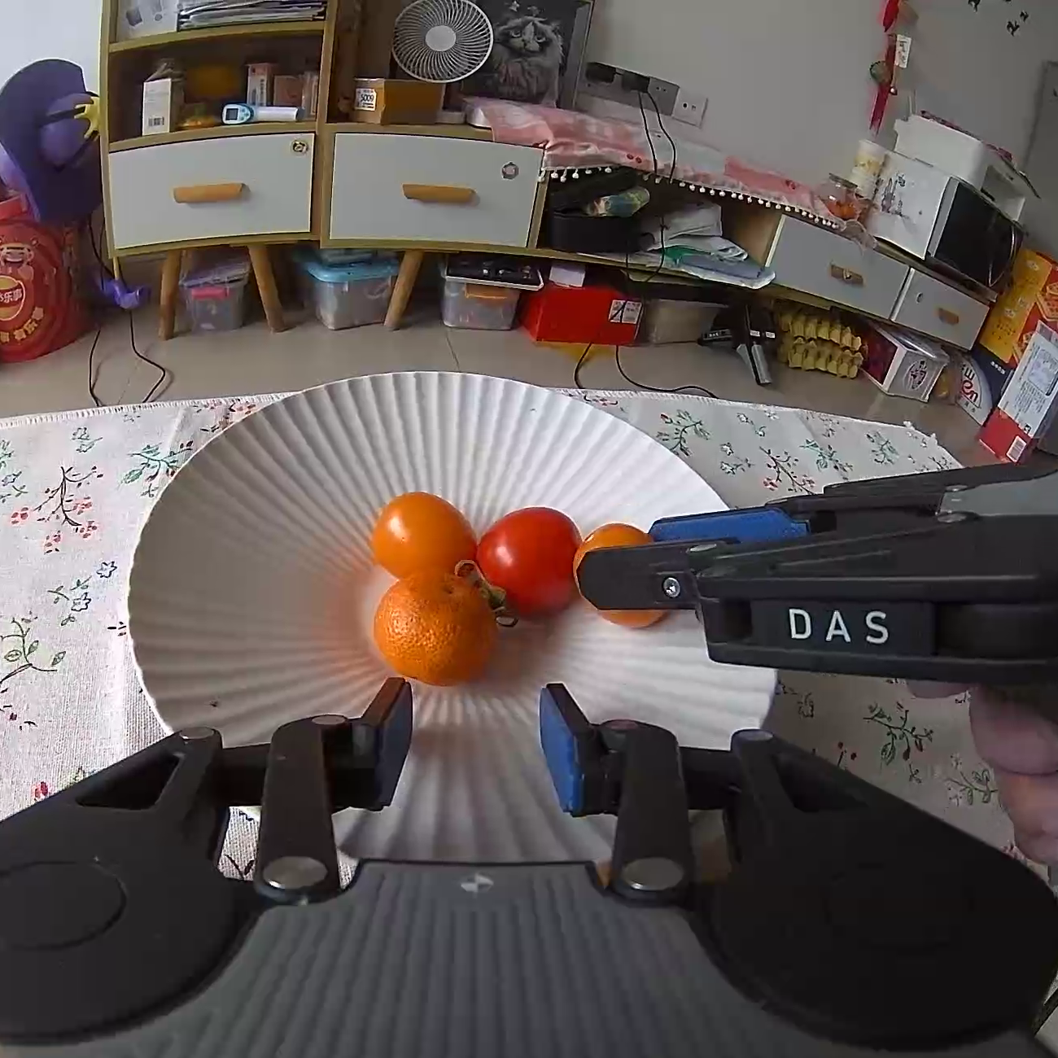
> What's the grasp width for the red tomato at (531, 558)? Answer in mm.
I'd say 34mm.
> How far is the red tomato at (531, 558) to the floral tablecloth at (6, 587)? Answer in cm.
Close to 21.3cm.
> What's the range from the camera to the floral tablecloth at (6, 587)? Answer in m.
It's roughly 0.196m from the lens.
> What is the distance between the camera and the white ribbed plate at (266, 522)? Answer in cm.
It's 20.7cm away.
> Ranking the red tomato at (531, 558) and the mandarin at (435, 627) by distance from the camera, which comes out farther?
The red tomato is farther.
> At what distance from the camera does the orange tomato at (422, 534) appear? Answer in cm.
Around 20.3cm.
